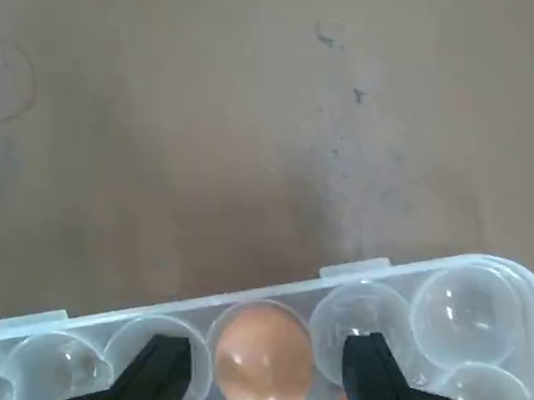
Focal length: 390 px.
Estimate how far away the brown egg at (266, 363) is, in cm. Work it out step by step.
Real size: about 4.2 cm
Endpoints: (215, 363), (312, 363)
Size in the image = 312 - 215 = 97 px
Depth = focal length * real size / size in the image = 390 * 4.2 / 97 = 16.9 cm
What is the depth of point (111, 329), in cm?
17.6
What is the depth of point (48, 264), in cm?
20.3
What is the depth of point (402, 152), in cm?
20.1
